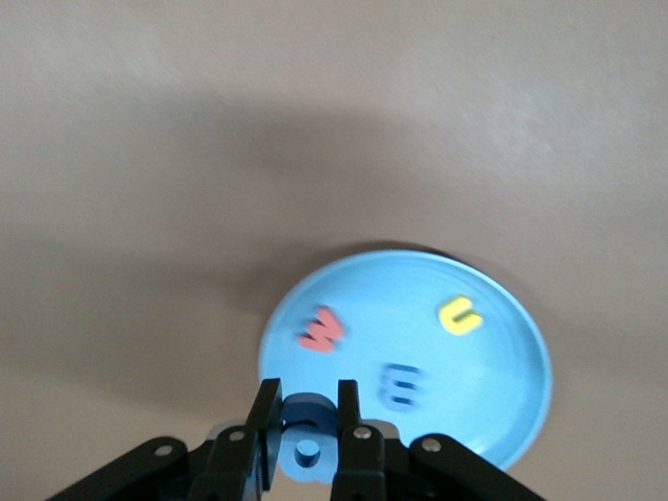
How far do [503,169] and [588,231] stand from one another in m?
0.067

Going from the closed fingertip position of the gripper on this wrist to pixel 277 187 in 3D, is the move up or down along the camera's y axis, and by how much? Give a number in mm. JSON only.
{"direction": "up", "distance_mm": 104}

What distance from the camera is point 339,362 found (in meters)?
0.302

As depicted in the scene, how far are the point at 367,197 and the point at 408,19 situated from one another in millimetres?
108

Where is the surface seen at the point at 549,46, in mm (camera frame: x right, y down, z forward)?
(122, -118, 229)

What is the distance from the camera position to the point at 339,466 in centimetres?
9.8

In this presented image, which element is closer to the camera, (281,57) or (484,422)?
(281,57)

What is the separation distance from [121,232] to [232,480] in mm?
265

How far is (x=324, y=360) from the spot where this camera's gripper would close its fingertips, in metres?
0.141

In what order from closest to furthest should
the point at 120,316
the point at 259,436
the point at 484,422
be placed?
the point at 259,436 < the point at 484,422 < the point at 120,316

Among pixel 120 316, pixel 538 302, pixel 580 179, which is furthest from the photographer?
pixel 120 316

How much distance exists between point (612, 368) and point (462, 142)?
18.9 cm

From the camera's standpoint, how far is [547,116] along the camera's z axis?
23.9 centimetres

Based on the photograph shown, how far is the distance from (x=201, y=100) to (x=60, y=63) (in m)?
0.105

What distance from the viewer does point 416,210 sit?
0.875ft

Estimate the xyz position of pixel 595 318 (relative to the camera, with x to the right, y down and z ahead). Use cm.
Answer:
(17.4, 4.5, 26.9)

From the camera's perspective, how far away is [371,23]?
240 mm

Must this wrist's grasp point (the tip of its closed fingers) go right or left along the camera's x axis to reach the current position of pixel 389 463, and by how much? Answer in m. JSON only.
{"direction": "right", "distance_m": 0.025}

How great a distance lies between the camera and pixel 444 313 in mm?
273

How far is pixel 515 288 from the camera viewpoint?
0.272m

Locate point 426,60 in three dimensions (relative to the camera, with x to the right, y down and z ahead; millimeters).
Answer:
(54, -115, 241)

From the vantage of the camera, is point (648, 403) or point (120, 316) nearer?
point (648, 403)

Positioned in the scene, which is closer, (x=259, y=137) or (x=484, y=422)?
(x=259, y=137)

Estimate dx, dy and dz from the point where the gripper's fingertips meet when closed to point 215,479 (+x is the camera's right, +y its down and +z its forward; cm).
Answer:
(-1.6, -0.8, -7.3)

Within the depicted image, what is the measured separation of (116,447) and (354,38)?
1.308 ft

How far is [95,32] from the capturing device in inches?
10.45

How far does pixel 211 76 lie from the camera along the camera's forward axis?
262mm
